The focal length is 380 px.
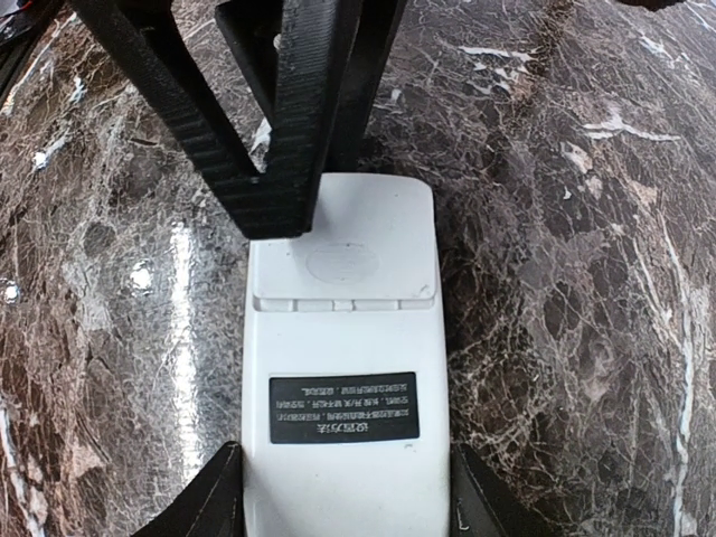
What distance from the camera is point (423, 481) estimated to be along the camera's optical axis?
3.24 inches

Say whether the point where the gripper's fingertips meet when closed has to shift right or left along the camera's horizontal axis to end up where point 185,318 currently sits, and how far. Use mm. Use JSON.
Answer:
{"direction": "left", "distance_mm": 54}

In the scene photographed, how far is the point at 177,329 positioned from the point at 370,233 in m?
0.070

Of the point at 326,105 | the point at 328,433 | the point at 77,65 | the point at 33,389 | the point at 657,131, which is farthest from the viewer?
the point at 77,65

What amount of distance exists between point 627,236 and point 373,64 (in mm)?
115

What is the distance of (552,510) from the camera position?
91 mm

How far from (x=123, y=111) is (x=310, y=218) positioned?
146 mm

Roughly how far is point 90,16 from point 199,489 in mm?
102

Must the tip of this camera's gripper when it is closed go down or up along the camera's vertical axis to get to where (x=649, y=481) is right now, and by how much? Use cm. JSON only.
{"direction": "down", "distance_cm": 2.1}

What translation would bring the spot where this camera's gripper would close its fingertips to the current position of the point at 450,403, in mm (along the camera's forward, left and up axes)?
(12, -30, 12)

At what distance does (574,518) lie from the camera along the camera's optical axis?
8.9 cm

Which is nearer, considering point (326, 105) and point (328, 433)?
point (326, 105)

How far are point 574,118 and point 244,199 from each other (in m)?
0.153

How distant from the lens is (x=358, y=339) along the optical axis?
0.096 m

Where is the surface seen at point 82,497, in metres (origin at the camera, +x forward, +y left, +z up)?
(0.095, 0.093, -0.079)

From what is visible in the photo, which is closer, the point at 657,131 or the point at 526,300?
the point at 526,300

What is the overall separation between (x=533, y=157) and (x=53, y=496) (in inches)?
8.93

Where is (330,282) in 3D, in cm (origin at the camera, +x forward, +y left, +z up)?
(10.1, 0.4, -0.3)

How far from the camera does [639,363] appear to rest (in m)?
0.105

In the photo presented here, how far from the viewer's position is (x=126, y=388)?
11.0 cm

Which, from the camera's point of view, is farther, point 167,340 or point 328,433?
point 167,340

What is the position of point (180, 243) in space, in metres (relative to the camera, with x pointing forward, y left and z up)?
(0.129, 0.060, 0.009)

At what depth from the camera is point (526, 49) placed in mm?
164

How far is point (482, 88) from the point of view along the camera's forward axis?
0.152 meters

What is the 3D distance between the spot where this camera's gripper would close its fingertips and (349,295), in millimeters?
45

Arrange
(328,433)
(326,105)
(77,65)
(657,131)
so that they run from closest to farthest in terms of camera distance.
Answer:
(326,105)
(328,433)
(657,131)
(77,65)

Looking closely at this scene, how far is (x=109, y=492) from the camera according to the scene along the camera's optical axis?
9.7cm
